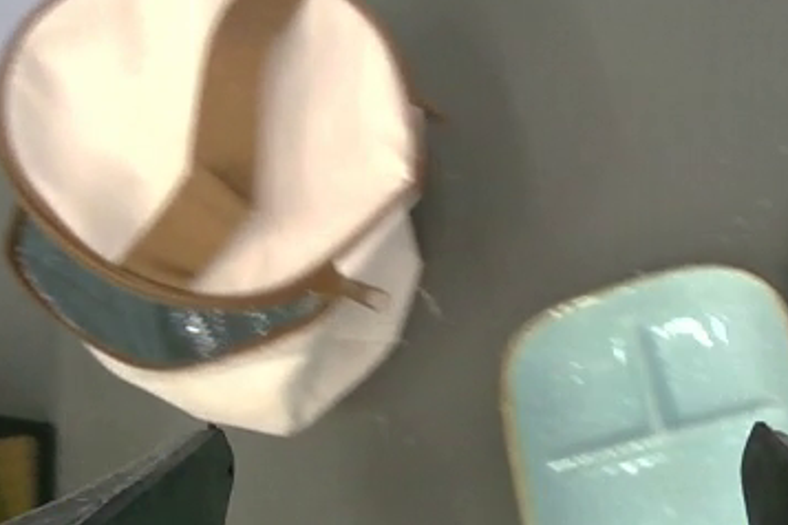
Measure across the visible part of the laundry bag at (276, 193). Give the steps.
Actual size ~ 14.7 cm
Opposite edges: (16, 193), (418, 193)
Apparent size = 418 - 16 = 402 px
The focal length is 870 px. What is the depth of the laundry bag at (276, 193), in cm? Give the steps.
Distance = focal length * actual size / apparent size = 870 * 14.7 / 402 = 31.8 cm
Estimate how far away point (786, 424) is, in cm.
37.5
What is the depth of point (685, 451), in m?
0.392
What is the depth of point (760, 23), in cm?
43.3
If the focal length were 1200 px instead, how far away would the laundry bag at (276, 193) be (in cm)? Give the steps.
Distance = focal length * actual size / apparent size = 1200 * 14.7 / 402 = 43.9 cm
